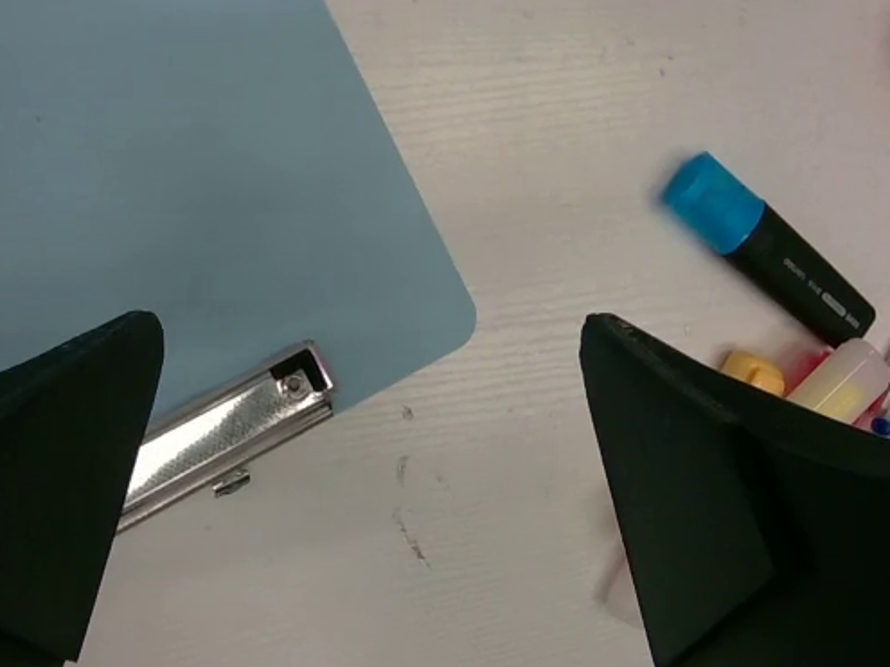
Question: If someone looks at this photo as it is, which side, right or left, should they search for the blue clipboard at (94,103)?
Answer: left

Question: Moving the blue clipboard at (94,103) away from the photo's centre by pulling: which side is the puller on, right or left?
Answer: left

